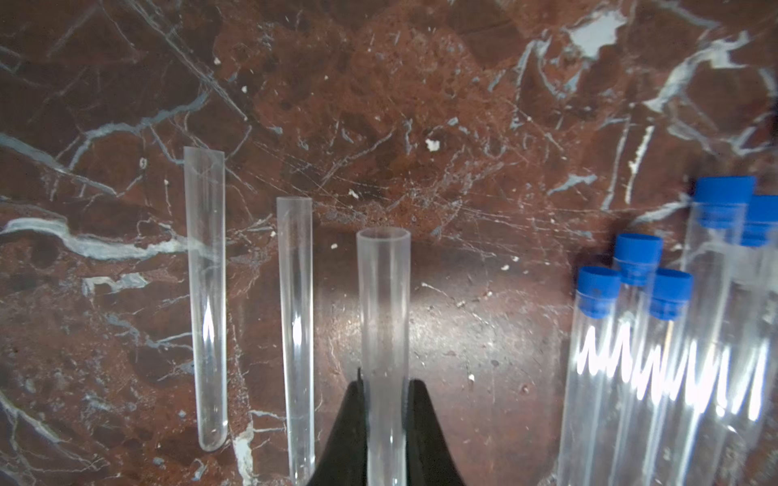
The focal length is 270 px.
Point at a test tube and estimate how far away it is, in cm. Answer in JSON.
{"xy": [204, 163], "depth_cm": 12.4}
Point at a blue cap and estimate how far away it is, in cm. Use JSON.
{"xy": [598, 282], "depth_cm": 12.0}
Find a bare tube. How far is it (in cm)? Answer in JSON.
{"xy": [296, 240], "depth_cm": 13.3}
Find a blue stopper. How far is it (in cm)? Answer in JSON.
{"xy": [674, 282], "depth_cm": 11.8}
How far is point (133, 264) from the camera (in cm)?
14.0
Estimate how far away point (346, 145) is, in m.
0.12
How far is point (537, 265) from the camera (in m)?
0.13
